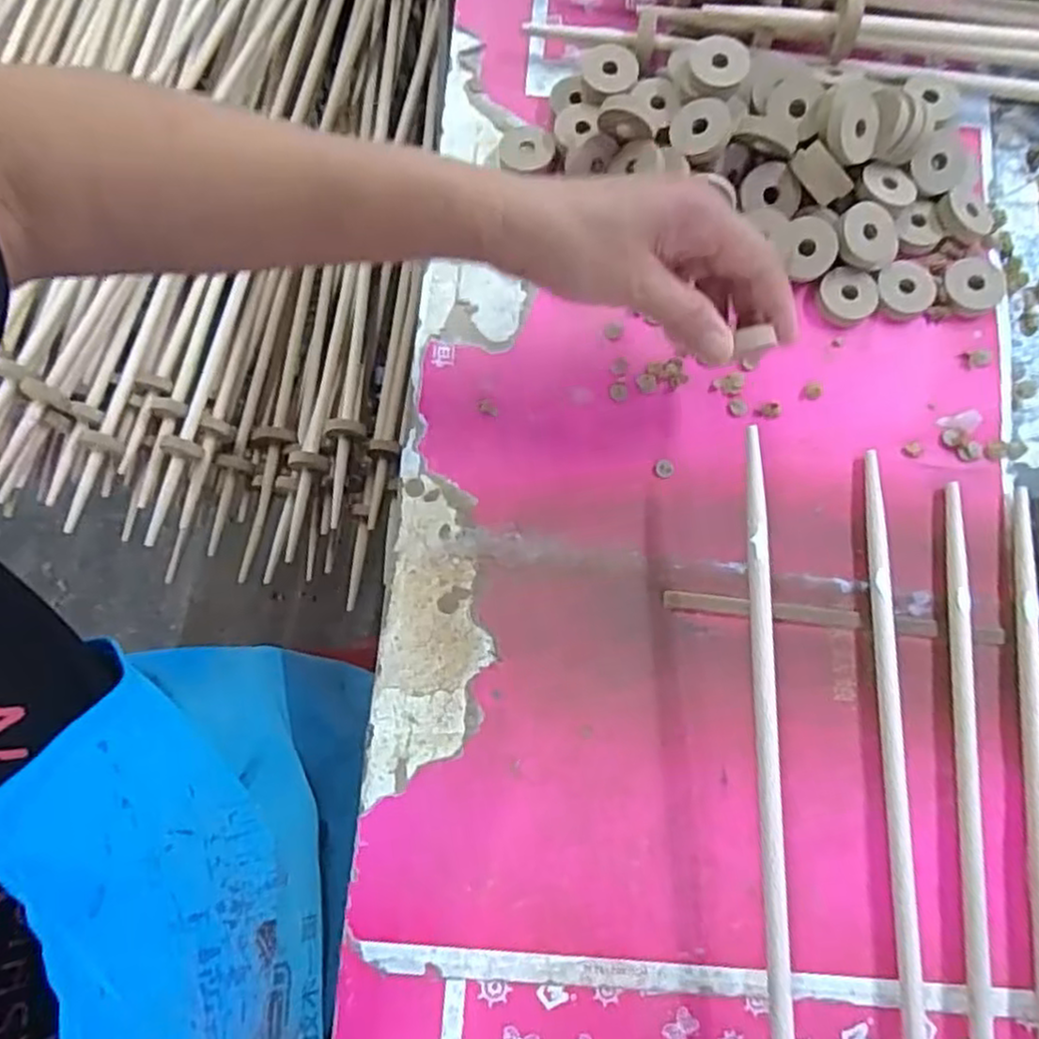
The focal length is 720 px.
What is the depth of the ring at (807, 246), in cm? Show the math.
Edges: (807, 215), (807, 283)
Actual span ≈ 4.1 cm
Span in the image = 283 − 215 = 68 px
Distance = focal length × actual span / span in the image = 720 × 4.1 / 68 = 43.4 cm
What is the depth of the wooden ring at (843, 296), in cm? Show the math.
Edges: (815, 296), (879, 296)
Actual span ≈ 3.8 cm
Span in the image = 879 − 815 = 64 px
Distance = focal length × actual span / span in the image = 720 × 3.8 / 64 = 42.8 cm
